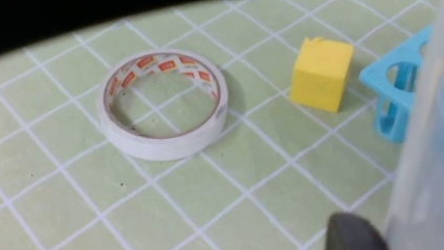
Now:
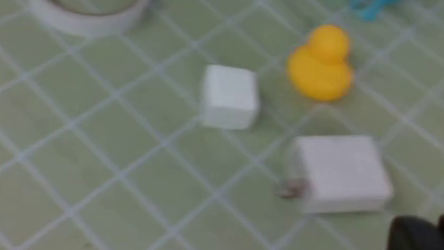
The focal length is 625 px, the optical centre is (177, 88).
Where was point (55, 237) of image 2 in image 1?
out of view
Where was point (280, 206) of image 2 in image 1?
out of view
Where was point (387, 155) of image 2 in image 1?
out of view
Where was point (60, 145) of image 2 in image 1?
out of view
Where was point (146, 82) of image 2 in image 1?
out of view
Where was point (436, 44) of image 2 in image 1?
out of view
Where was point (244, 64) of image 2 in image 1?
out of view
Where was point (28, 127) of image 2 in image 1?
out of view
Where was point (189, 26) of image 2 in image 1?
out of view
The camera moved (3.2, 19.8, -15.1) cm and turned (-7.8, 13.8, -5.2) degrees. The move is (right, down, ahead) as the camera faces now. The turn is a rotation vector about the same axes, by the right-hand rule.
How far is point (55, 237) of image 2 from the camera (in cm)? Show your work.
In image 1: out of view, so can't triangulate
Estimated depth ≈ 37.4 cm
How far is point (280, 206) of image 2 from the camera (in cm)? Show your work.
In image 1: out of view, so can't triangulate
Estimated depth ≈ 41.6 cm
